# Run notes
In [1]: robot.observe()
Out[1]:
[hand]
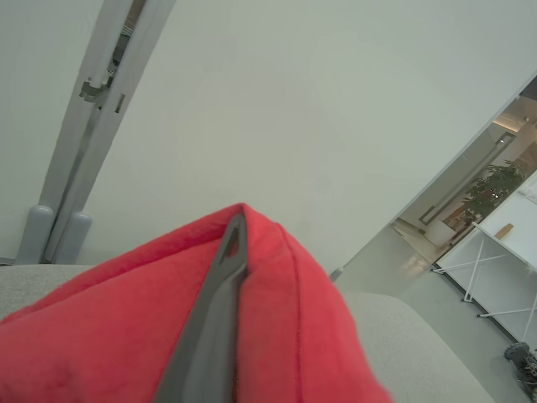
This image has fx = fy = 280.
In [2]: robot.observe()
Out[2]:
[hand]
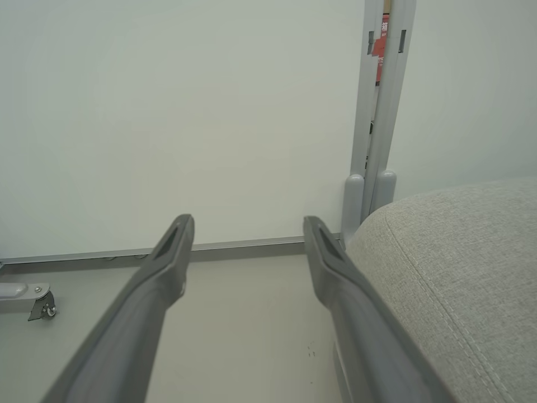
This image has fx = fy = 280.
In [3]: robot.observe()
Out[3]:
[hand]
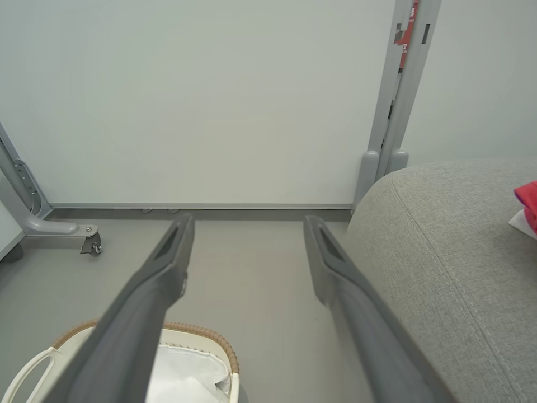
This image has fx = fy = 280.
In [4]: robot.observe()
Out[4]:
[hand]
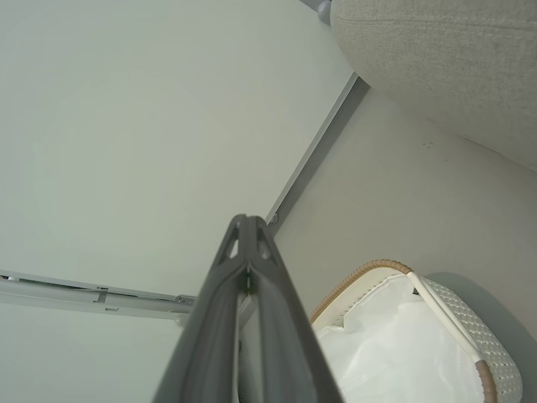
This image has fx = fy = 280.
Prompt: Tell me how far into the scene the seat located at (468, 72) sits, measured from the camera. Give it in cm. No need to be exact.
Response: ~22 centimetres

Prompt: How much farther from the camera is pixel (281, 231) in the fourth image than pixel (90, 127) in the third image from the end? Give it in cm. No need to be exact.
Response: 41 centimetres

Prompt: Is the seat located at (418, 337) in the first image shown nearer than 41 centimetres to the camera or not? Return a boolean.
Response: false

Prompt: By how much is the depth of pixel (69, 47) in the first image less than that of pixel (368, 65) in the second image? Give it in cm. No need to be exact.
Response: 13 centimetres

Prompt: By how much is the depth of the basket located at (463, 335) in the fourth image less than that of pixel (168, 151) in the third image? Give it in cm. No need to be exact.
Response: 39 centimetres

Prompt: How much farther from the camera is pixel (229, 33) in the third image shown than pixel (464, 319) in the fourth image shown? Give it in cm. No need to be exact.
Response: 20 centimetres

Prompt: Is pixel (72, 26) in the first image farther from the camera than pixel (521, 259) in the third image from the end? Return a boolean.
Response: true

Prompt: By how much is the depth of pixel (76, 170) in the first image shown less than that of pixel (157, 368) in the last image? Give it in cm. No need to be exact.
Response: 23 centimetres

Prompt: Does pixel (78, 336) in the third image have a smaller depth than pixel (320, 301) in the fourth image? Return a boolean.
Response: true

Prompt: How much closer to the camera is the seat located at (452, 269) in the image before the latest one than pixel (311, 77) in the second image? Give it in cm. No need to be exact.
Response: 22 centimetres

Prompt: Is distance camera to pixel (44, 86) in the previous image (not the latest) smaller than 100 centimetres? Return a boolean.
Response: true

